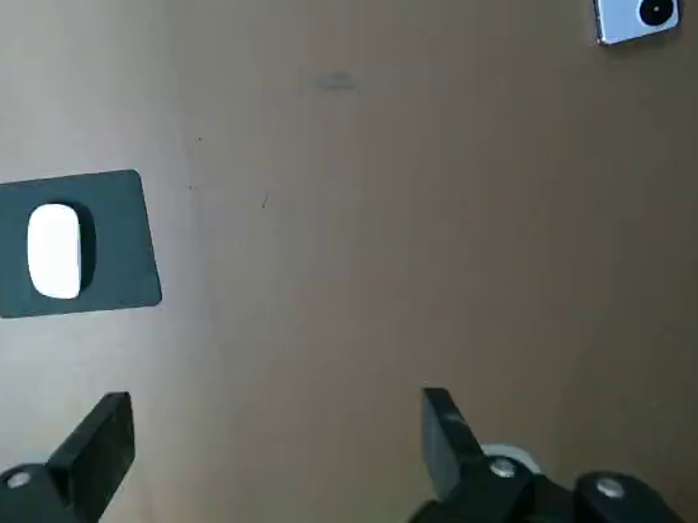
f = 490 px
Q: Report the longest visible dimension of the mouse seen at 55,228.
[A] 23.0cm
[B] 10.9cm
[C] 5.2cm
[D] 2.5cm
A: [B]
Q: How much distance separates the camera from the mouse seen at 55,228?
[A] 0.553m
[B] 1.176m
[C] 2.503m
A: [A]
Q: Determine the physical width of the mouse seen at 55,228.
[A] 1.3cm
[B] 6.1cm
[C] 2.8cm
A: [B]
